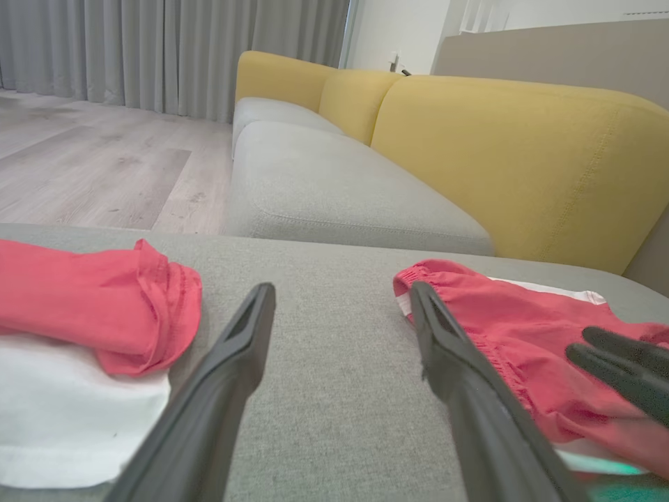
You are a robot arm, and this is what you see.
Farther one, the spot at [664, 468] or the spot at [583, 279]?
the spot at [583, 279]
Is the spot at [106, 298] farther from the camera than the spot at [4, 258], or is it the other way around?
the spot at [4, 258]
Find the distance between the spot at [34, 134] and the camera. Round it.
1.83 metres
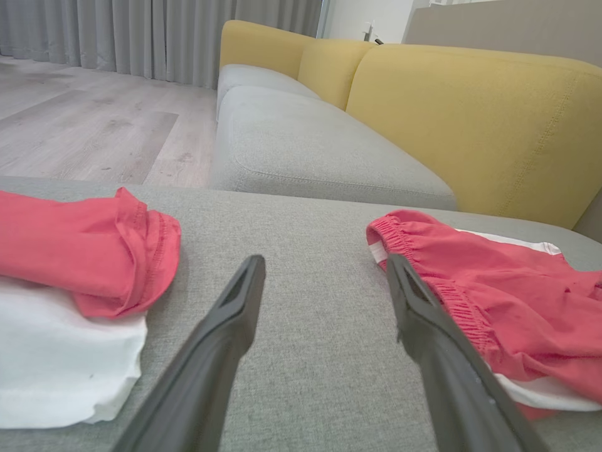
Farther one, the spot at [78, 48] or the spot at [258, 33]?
the spot at [78, 48]
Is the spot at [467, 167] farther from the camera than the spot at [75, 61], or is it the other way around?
the spot at [75, 61]
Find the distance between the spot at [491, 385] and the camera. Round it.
0.06 metres
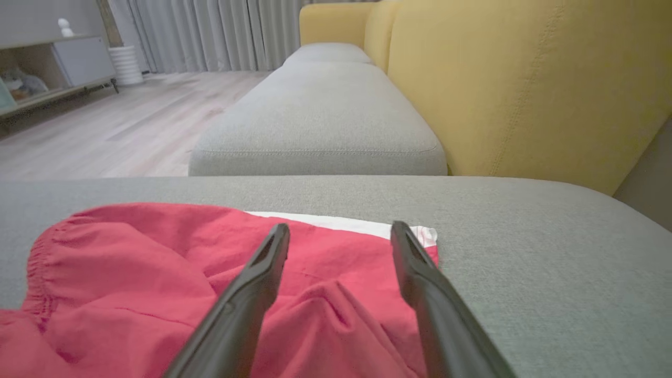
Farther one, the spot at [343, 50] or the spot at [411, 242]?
the spot at [343, 50]
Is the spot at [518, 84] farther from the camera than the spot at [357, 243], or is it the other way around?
the spot at [518, 84]
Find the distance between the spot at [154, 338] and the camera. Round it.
0.12 metres
